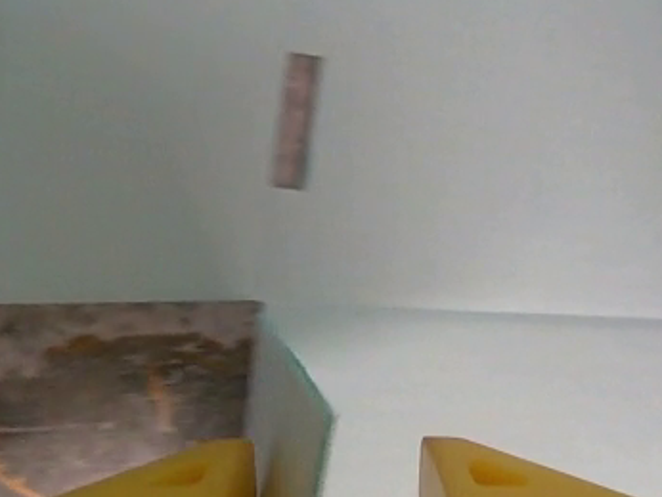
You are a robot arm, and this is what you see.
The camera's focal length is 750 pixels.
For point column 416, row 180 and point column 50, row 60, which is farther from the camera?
point column 416, row 180
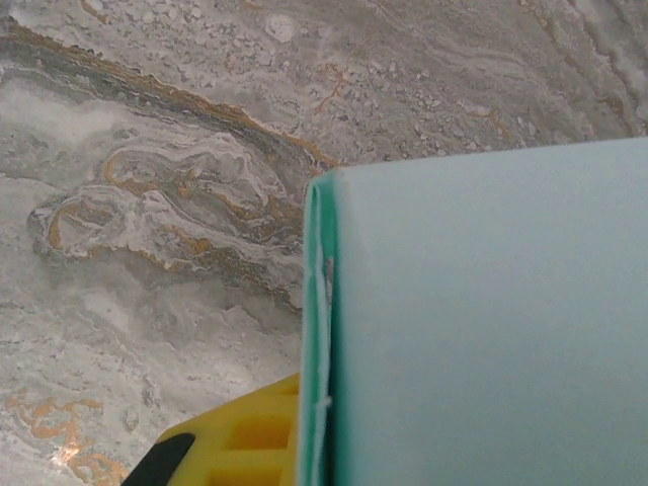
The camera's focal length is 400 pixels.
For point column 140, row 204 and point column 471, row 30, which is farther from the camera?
point column 471, row 30
